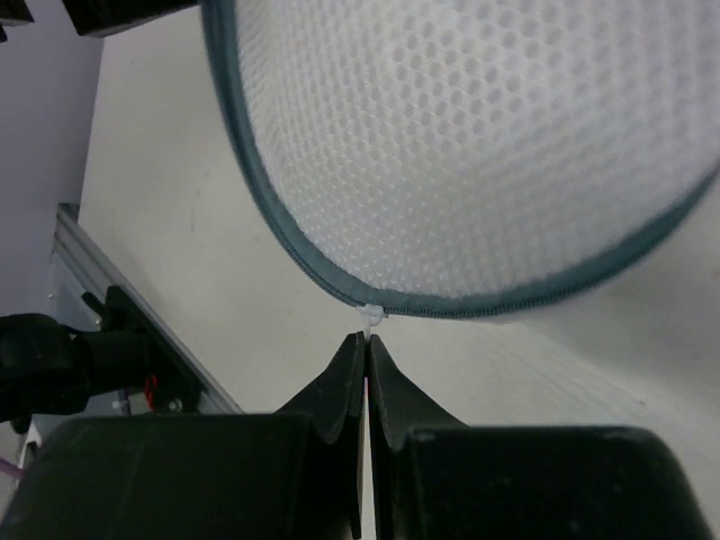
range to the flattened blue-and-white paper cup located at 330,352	No flattened blue-and-white paper cup in this image.
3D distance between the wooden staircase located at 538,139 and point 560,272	Wooden staircase not visible.
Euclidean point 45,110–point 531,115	0.660 meters.
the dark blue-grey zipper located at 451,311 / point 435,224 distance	0.025 meters.
